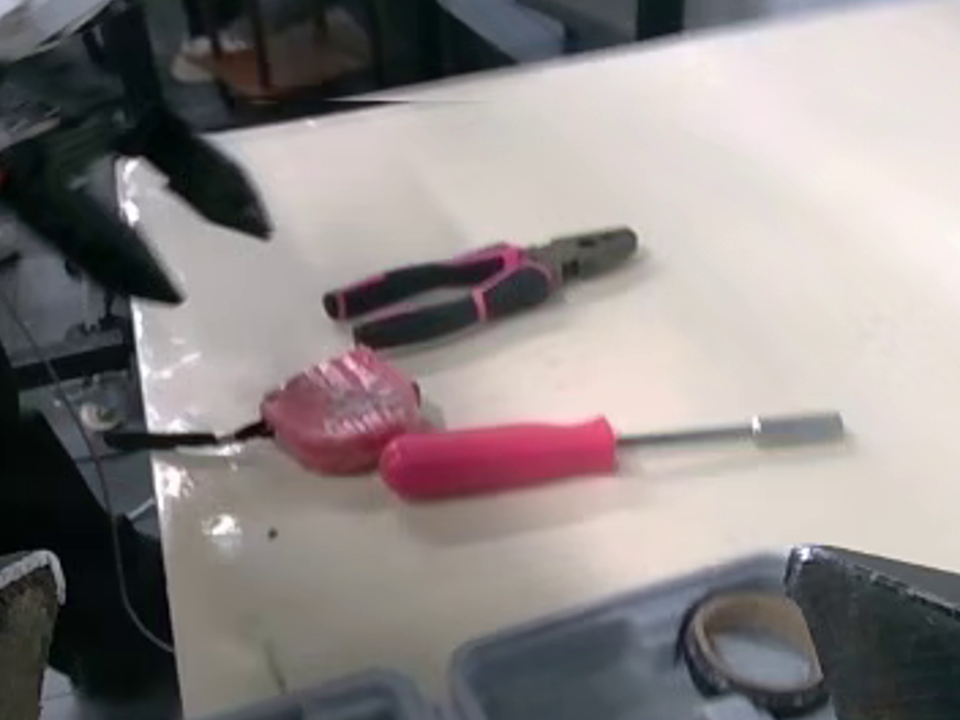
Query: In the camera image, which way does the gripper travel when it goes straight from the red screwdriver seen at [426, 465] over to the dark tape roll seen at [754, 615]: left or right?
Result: Right.
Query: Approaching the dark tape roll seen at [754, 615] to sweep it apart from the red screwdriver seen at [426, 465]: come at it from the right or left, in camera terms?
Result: Left.
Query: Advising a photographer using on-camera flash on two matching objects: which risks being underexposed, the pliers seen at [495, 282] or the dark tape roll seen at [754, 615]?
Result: The pliers.
